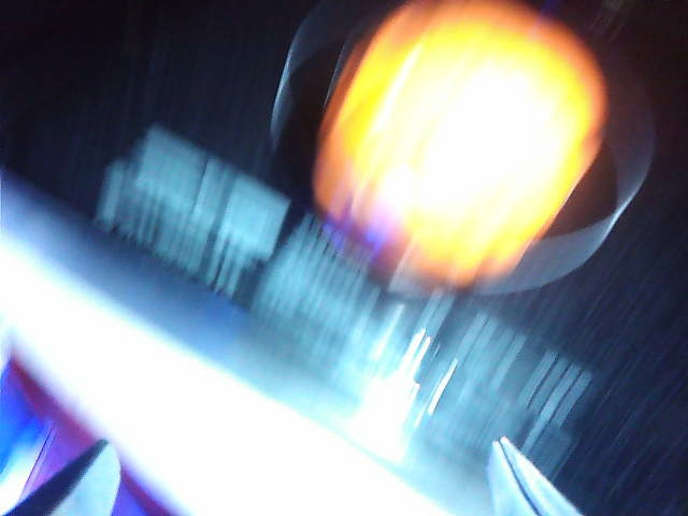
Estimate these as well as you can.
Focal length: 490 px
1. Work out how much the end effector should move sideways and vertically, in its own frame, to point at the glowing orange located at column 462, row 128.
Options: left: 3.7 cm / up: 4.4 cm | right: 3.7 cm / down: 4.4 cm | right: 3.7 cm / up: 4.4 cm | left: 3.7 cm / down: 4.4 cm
right: 3.7 cm / up: 4.4 cm
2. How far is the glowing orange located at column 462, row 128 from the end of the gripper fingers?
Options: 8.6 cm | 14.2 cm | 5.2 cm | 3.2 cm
8.6 cm
